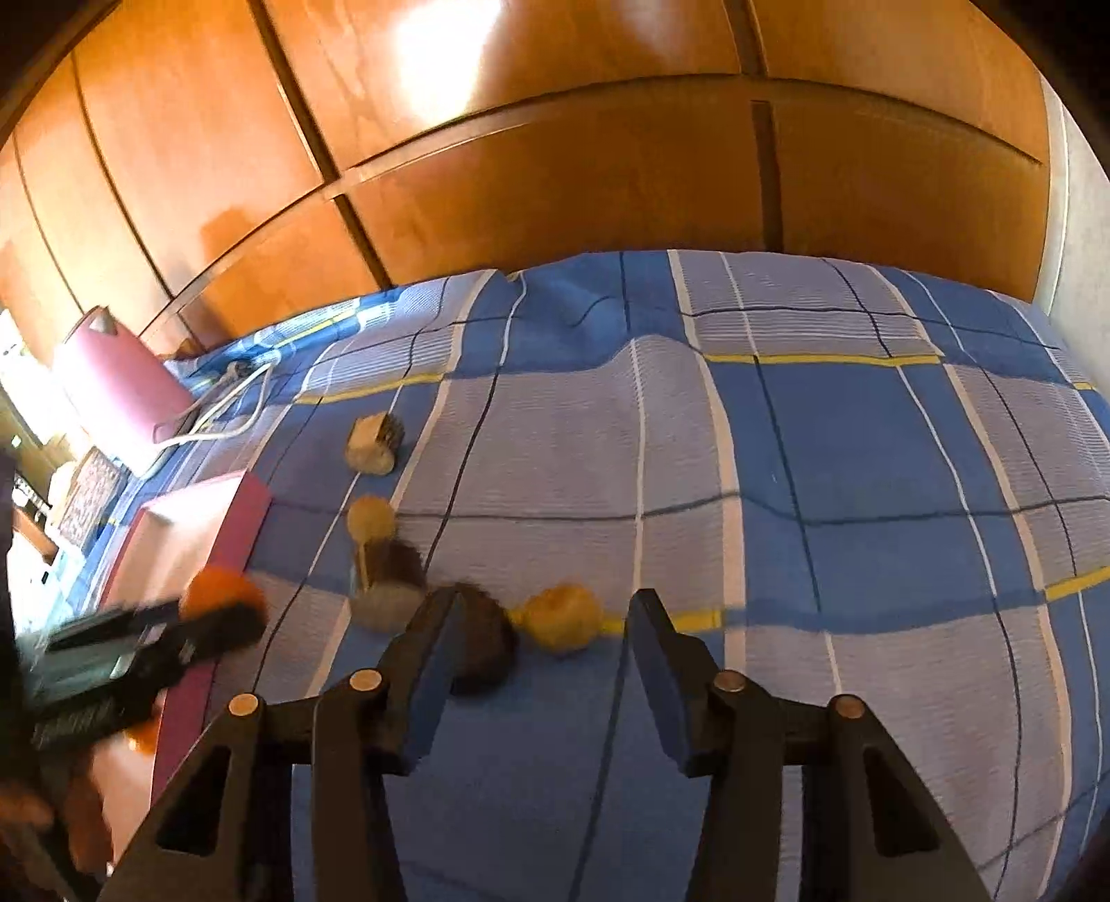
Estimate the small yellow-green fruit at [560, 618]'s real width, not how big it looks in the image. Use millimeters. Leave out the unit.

26

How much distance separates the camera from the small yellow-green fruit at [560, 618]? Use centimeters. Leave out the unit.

13.6

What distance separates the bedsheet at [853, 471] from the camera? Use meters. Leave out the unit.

0.157

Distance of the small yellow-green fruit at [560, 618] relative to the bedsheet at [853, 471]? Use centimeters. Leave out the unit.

14.5

